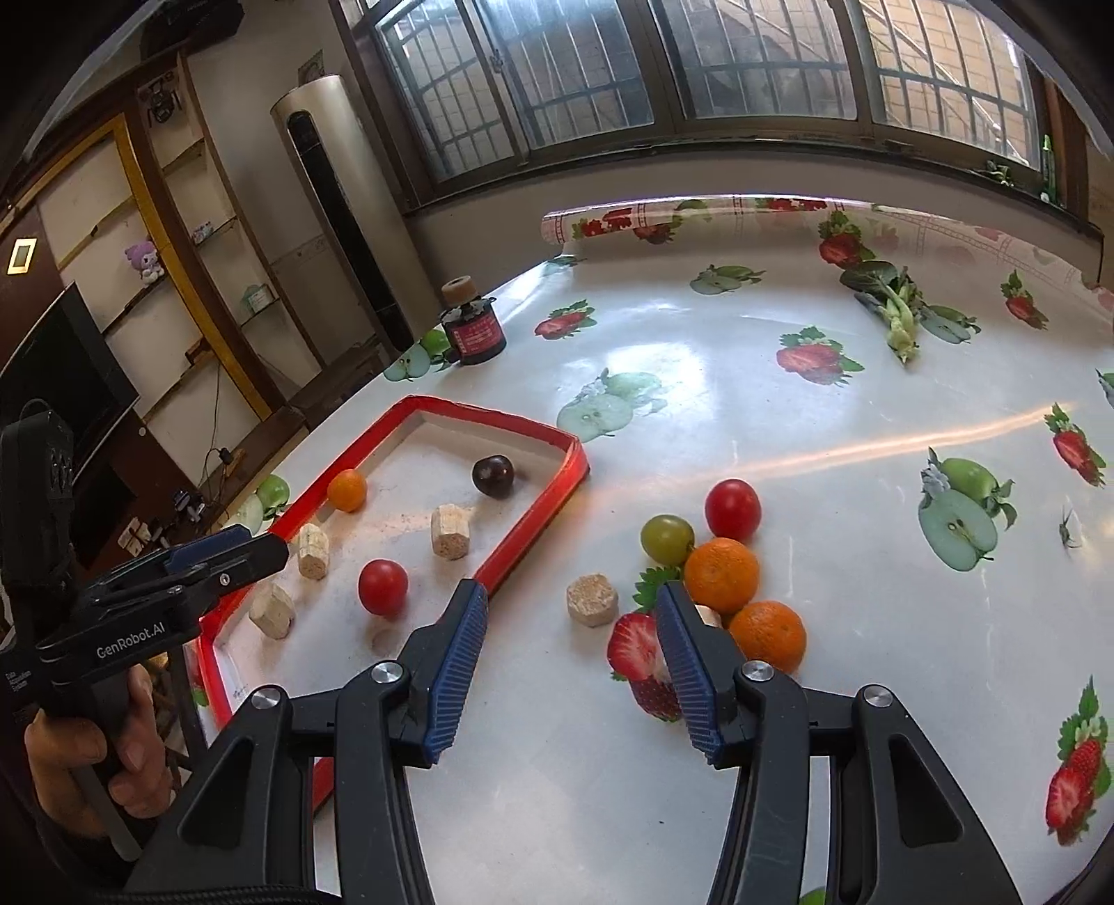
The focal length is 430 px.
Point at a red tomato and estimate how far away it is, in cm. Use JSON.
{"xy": [732, 510], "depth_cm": 20.2}
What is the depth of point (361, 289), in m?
1.71
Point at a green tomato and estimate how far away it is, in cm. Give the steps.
Location: (667, 535)
Edges: (653, 560), (680, 517)
Apparent size = √((680 − 653)² + (560 − 517)²) = 51 px
Physical size ≈ 2.5 cm
Distance = focal length × physical size ÷ apparent size = 430 × 2.5 ÷ 51 = 21.1 cm
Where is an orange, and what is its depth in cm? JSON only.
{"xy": [767, 630], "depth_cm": 15.2}
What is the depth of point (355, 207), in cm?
142.8
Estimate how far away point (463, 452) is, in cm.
33.6
